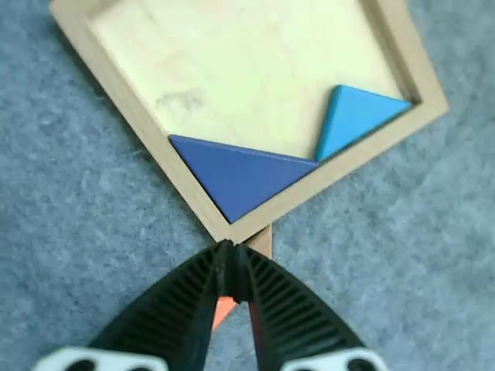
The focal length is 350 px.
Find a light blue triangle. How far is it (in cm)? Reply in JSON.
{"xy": [352, 116], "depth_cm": 16.0}
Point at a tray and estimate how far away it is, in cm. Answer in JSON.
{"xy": [117, 86], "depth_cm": 14.2}
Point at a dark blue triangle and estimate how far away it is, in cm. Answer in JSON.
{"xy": [240, 176], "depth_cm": 15.8}
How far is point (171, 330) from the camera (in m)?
0.085
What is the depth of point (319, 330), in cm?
8.7
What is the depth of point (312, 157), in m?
0.164
